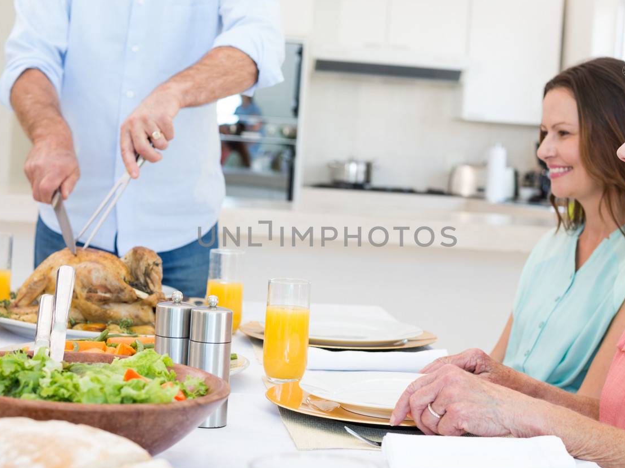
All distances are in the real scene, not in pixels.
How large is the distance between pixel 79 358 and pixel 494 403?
1.64 feet

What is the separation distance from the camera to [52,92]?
76.7 inches

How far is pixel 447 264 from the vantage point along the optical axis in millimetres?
2835

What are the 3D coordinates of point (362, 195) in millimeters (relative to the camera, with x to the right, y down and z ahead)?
(330, -252, 5586)

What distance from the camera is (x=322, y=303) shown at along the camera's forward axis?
101 inches

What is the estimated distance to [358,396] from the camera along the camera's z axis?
1.11m

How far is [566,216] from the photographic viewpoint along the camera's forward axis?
1918 mm

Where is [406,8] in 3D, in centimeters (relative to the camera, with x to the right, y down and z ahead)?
(63, -151, 565)

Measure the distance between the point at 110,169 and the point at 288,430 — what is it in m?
1.26

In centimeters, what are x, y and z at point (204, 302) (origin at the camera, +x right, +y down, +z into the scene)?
(-20, 12, 154)

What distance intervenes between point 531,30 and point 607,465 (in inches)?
202

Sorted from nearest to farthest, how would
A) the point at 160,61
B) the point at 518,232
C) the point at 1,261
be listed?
the point at 1,261 < the point at 160,61 < the point at 518,232

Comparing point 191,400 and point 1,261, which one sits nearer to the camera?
point 191,400

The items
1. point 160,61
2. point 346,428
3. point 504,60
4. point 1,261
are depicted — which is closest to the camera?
point 346,428

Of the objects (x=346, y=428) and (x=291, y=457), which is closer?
(x=291, y=457)

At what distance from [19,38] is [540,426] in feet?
4.99

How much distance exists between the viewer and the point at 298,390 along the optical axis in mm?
1156

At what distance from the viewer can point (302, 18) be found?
5337 millimetres

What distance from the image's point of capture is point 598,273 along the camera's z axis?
1.73 meters

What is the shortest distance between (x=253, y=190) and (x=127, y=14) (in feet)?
10.9

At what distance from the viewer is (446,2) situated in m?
5.68

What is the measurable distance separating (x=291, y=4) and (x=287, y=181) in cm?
110

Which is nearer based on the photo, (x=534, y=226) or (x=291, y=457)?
(x=291, y=457)
